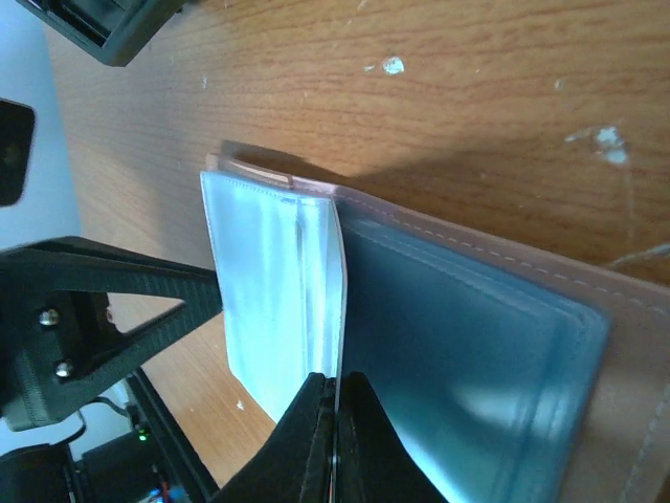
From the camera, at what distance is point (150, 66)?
0.212m

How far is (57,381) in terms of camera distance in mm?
155

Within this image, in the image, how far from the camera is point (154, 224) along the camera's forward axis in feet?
0.868

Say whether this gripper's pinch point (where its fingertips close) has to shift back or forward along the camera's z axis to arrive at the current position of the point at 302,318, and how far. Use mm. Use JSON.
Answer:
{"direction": "forward", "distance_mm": 38}

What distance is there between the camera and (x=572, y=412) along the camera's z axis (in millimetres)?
70

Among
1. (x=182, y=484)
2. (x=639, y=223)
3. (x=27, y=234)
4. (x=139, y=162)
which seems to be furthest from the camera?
(x=27, y=234)

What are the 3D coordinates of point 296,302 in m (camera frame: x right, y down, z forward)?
(-0.012, 0.017, 0.134)

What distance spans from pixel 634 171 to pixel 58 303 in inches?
7.18

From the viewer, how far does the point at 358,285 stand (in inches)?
4.29

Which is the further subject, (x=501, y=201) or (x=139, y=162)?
(x=139, y=162)

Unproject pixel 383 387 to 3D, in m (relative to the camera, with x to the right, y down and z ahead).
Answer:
(0.013, 0.036, 0.107)

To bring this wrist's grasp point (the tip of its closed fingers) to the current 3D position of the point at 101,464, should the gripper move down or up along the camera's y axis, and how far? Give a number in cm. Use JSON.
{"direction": "down", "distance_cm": 15.7}

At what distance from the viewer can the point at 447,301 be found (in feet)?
0.284

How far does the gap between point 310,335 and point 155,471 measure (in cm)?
33.7

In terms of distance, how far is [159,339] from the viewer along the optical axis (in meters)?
0.169

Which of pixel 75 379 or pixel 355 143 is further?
pixel 75 379

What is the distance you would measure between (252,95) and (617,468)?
5.44 inches

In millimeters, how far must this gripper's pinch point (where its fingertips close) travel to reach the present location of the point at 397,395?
17

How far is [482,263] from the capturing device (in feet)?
0.269

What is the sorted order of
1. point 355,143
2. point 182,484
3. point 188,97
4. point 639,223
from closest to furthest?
1. point 639,223
2. point 355,143
3. point 188,97
4. point 182,484

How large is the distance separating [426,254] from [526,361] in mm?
29

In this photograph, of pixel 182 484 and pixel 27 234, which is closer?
pixel 182 484

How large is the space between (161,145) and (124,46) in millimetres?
85

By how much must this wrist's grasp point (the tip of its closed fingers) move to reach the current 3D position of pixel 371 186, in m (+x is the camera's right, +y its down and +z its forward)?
(0.008, -0.049, 0.010)

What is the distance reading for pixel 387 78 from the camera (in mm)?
95

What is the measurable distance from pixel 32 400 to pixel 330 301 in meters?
0.124

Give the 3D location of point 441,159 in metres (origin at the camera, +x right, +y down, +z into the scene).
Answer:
(0.023, -0.019, 0.088)
